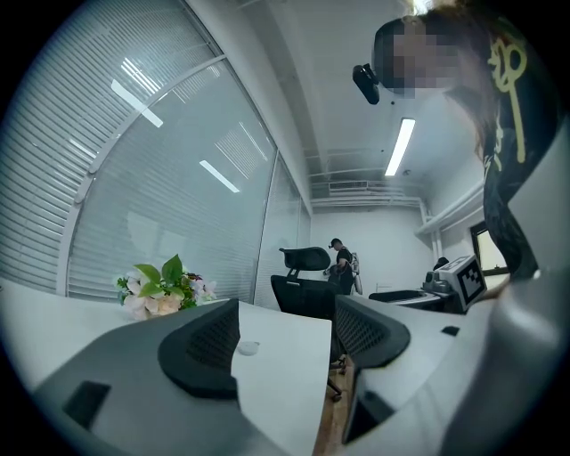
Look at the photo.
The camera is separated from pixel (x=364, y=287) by 101.6 inches.
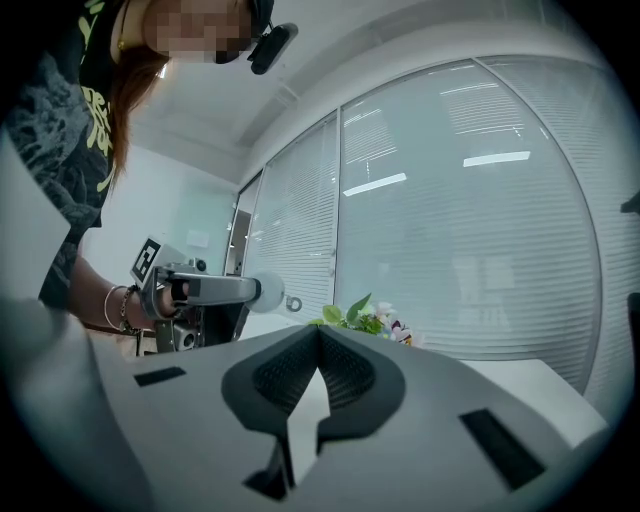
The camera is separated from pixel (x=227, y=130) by 80.9 inches.
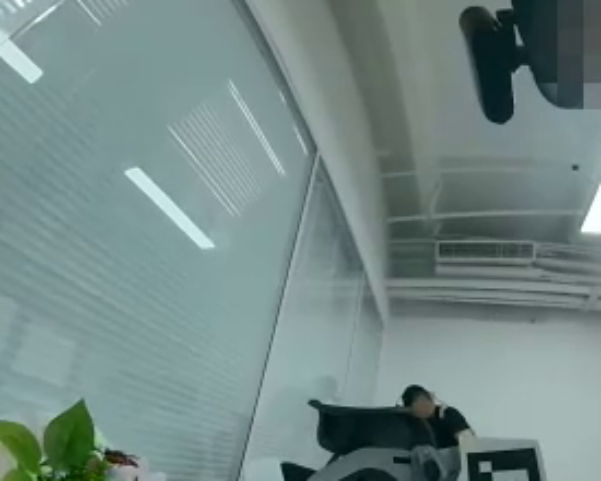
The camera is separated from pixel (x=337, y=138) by 77.5 inches.
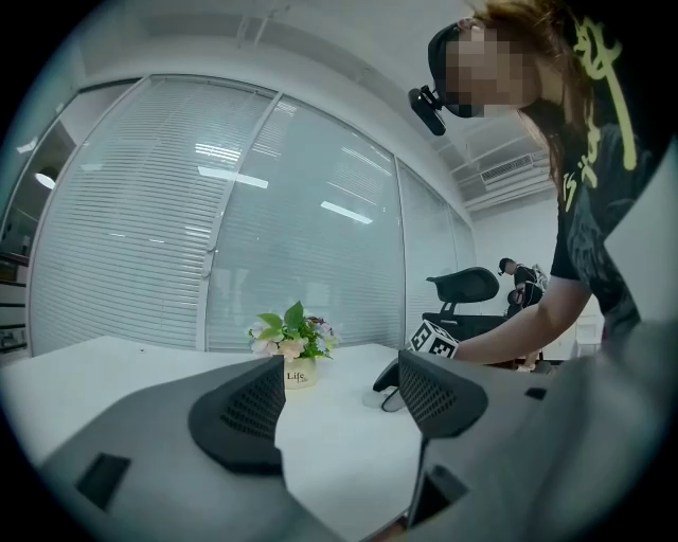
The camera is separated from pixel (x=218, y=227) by 20.1 inches.
